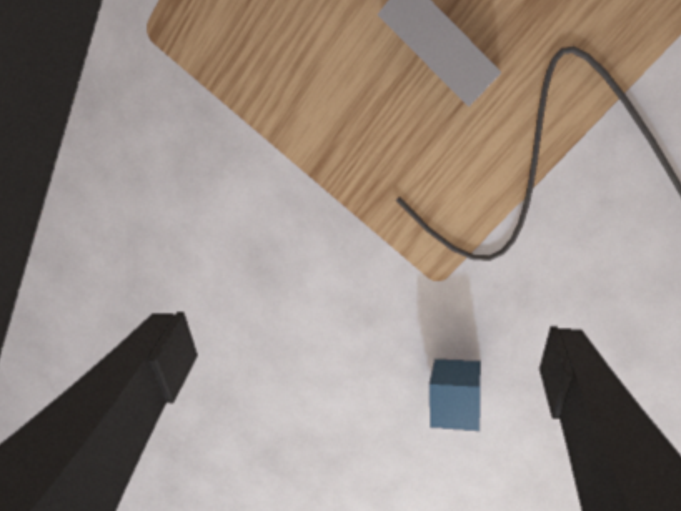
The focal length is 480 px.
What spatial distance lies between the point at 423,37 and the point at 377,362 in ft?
0.916

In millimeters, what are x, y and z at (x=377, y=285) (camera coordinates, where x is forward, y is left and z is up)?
(421, -34, -27)

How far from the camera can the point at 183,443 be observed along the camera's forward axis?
1.787ft

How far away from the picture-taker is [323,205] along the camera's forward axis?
0.414m

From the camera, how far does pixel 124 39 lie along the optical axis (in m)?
0.423

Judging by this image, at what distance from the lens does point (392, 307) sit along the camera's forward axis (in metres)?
0.423

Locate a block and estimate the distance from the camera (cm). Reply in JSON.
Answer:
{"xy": [438, 42], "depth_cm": 32.7}

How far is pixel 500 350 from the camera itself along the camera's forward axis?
1.327ft

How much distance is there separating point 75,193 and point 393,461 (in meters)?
0.398

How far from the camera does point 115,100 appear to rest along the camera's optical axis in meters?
0.443

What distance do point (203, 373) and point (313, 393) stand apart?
0.381 ft

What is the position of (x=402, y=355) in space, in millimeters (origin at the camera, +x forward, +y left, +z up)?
(435, -58, -92)

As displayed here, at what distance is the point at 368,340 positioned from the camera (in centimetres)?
44.0

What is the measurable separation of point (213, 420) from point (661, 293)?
44.3 cm

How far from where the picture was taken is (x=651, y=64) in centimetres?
30.6
